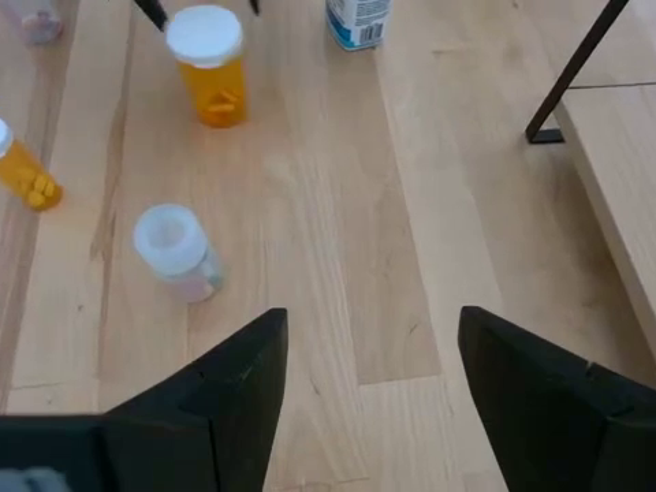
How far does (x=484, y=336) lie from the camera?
0.09m

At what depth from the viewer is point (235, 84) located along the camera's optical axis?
28.6 cm

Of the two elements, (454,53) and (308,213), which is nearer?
(308,213)

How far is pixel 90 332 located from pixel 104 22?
0.840 ft

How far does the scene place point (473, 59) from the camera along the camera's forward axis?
0.35 m

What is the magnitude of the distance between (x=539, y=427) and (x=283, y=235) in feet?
0.72

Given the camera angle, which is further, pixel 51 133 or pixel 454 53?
pixel 454 53

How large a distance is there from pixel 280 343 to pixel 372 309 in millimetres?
173

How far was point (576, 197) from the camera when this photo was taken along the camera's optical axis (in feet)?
0.98

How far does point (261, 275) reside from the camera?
0.27 meters

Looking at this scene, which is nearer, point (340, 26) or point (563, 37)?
point (340, 26)

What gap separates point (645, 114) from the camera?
0.27 m

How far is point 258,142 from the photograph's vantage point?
309 mm

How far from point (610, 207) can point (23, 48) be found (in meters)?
0.42

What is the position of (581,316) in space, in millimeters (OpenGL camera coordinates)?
(152, -42, -262)

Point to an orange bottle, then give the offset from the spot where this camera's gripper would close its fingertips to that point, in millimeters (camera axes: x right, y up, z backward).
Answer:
(8,161), offset (-185, 65, -131)

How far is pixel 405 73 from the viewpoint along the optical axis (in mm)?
341

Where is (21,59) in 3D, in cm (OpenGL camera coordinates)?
(-23.4, 14.2, -33.5)
